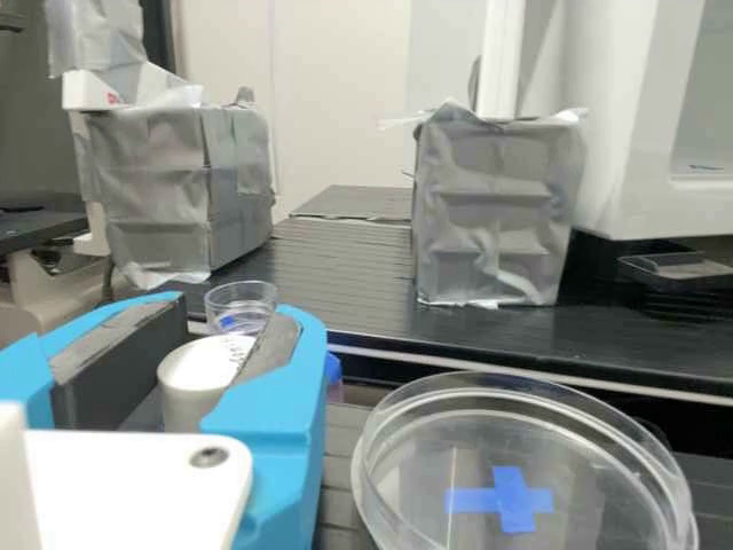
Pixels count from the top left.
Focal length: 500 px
Give me the depth of pixel (173, 143).
[A] 20.5 cm
[B] 54.6 cm
[C] 12.5 cm
[D] 33.4 cm

[D]

how about pixel (356, 339), is it farther than 40 cm from the camera
[A] Yes
[B] No

[B]

From where this photo was taken, how far away is pixel (388, 91)?
[A] 110.6 cm
[B] 226.8 cm

[A]

Farther one, pixel (228, 81) or pixel (31, 315)?
[A] pixel (31, 315)
[B] pixel (228, 81)

[B]

